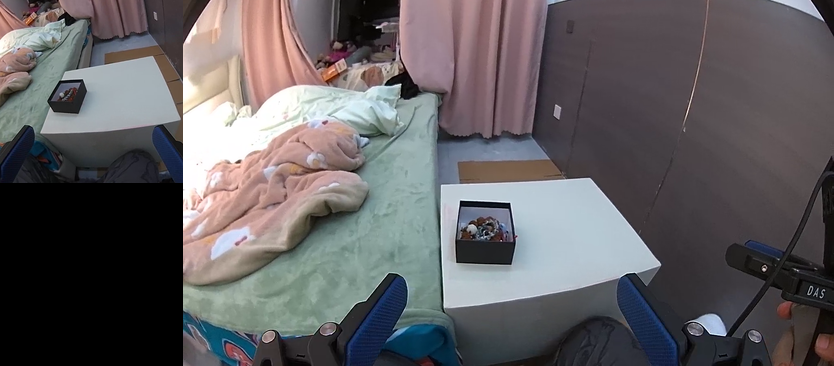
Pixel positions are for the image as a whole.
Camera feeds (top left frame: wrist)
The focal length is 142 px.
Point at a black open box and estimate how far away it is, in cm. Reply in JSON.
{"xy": [66, 104], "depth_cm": 45.0}
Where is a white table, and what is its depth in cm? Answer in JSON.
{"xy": [125, 98], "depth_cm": 46.1}
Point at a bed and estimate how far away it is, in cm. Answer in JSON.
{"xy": [36, 89], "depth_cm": 66.0}
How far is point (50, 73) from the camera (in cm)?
74.5
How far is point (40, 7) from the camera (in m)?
2.284
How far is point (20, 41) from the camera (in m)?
1.526
